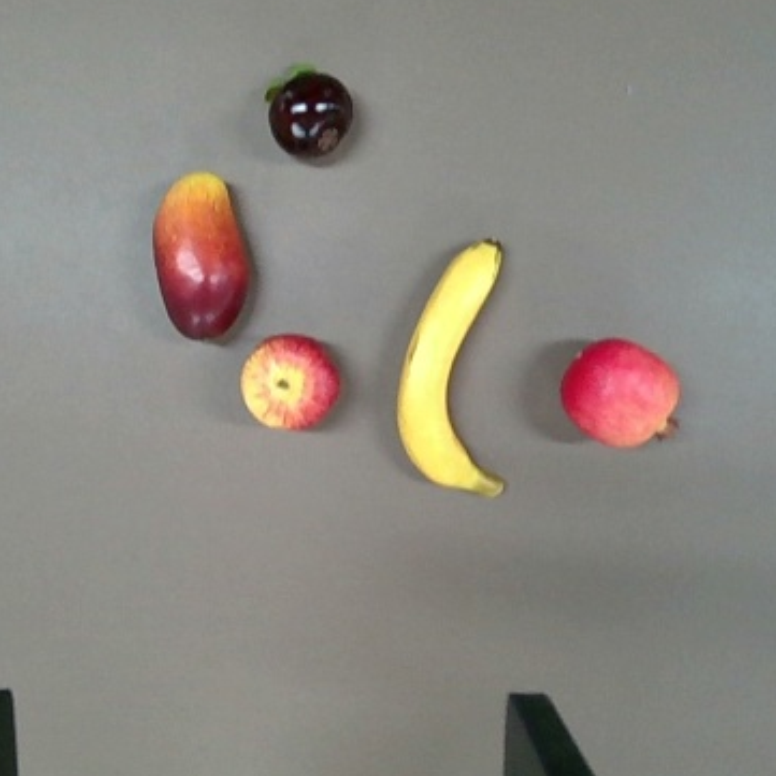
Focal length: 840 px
### Between the small apple at (291,381) and the banana at (446,368), what's the distance?
11 cm

### What is the distance between the camera and the banana?
61 cm

### Is the small apple small enough across to fit a 9 cm opening?
yes

### Estimate how far from the lens the small apple is.
59 cm

